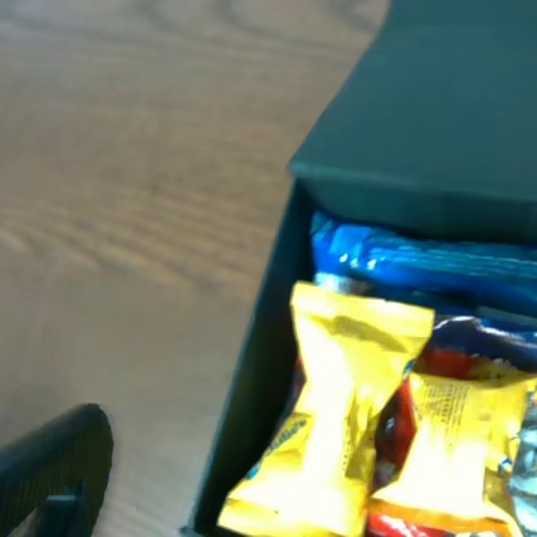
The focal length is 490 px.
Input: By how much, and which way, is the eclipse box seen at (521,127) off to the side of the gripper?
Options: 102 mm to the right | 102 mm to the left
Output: 102 mm to the right
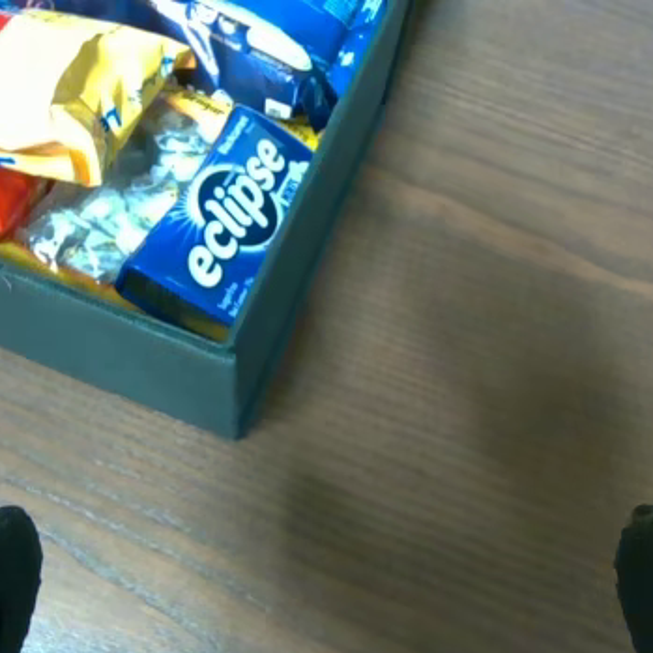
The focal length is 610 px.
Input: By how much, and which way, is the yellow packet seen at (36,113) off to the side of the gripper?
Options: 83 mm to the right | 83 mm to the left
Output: 83 mm to the left
